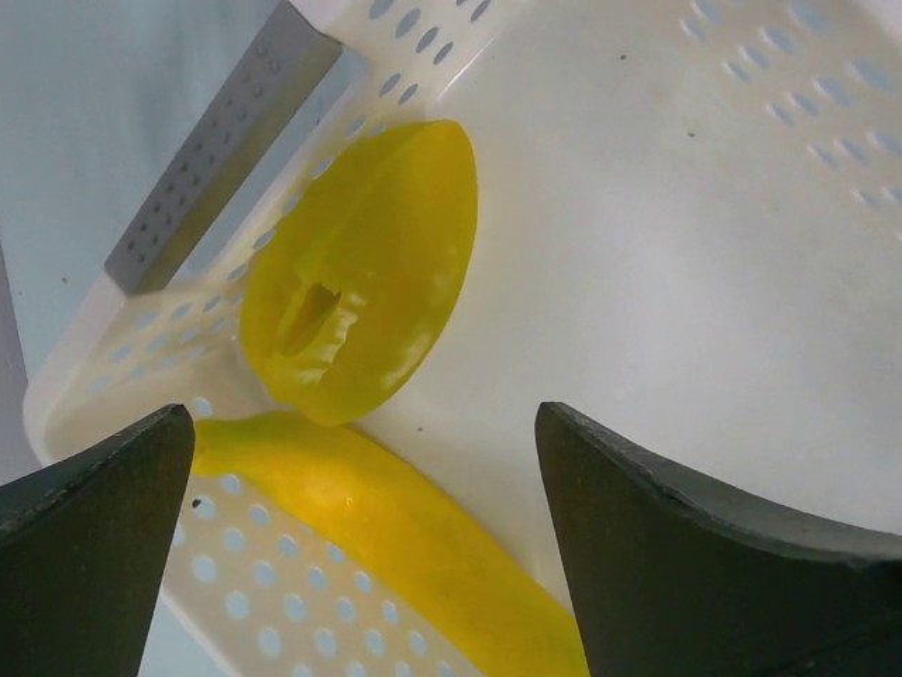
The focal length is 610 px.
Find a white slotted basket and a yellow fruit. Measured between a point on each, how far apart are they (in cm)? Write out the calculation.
White slotted basket: pixel (711, 295), depth ≈ 18.3 cm
Yellow fruit: pixel (322, 468), depth ≈ 20.7 cm
Gap across the image ≈ 13.3 cm
Depth gap = 20.7 - 18.3 = 2.4 cm
Distance = sqrt(gap across the image^2 + depth gap^2) = sqrt(13.3^2 + 2.4^2) = 13.5 cm
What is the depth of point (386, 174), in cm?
16.7
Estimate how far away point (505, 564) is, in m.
0.20
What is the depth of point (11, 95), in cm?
25.6
